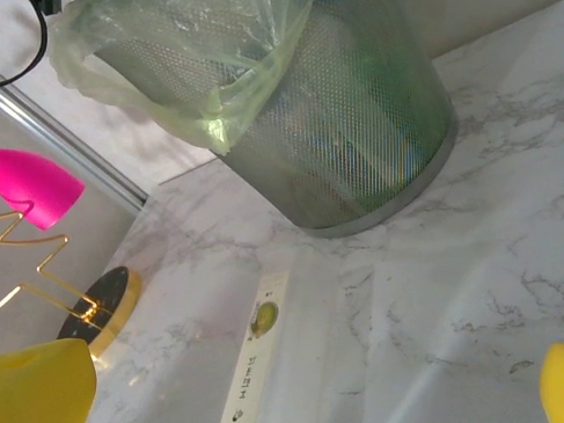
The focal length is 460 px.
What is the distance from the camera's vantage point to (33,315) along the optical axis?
0.788 meters

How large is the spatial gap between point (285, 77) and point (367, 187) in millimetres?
128

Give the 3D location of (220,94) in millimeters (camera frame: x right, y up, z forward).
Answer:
(-42, 82, 318)

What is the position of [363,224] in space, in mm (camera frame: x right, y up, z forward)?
(76, -12, 421)

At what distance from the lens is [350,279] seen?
0.401m

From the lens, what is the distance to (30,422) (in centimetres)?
7.9

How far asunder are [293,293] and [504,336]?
6.03 inches

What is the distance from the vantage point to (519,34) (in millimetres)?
458

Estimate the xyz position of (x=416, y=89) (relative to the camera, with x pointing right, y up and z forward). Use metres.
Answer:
(0.115, 0.104, 0.378)

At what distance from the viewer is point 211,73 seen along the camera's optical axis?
31.1 centimetres

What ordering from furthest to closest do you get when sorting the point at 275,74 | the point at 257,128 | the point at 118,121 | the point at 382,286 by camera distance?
the point at 118,121 → the point at 382,286 → the point at 257,128 → the point at 275,74

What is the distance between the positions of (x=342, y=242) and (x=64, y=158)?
65.9 centimetres

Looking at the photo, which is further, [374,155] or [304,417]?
[374,155]

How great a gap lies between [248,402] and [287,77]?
221mm

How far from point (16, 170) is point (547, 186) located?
0.594m

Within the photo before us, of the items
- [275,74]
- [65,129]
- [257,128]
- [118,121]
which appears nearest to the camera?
[275,74]

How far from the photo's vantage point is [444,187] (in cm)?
39.4

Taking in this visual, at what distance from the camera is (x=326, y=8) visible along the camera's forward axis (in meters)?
0.307

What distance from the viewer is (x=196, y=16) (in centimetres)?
28.0

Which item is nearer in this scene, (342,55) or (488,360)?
(488,360)

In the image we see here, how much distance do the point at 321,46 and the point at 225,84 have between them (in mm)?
73

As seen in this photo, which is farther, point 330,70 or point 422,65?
point 422,65

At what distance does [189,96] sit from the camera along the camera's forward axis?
330 mm
